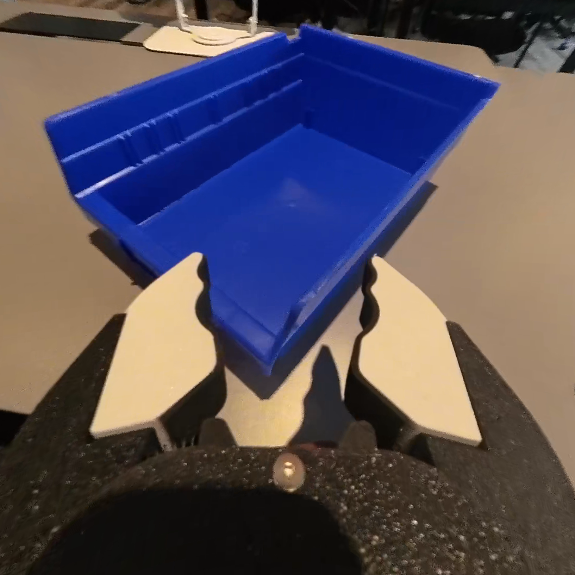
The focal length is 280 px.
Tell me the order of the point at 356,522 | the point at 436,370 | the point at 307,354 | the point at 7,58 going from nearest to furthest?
the point at 356,522
the point at 436,370
the point at 307,354
the point at 7,58

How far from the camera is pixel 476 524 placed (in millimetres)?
45

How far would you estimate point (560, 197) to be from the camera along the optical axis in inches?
12.65

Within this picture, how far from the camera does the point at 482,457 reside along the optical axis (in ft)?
0.184

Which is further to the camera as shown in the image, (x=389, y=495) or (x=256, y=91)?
(x=256, y=91)

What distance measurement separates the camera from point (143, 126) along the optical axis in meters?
0.223

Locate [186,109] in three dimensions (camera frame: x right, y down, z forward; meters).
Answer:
(-0.090, -0.158, 0.242)

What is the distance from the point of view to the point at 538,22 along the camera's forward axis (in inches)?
68.49

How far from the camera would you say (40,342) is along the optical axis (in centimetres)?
20.7

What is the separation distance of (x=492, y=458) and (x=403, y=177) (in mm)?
319

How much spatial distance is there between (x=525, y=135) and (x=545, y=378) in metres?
0.370

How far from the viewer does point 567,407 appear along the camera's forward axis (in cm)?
20.0

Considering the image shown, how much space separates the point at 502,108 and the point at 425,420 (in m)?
0.580

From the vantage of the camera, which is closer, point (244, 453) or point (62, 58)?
point (244, 453)

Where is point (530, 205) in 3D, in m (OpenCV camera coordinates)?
(0.268, -0.092, 0.310)

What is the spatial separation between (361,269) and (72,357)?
23.2 cm

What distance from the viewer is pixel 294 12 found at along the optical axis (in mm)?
1682

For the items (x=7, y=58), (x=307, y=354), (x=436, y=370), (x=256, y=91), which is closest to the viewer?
(x=436, y=370)

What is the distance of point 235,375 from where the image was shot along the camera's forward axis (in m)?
0.201

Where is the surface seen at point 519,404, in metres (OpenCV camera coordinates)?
(0.052, 0.026, 0.066)

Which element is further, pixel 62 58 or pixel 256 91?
pixel 62 58

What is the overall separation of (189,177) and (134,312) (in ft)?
0.763

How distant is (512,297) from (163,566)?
29.4 centimetres
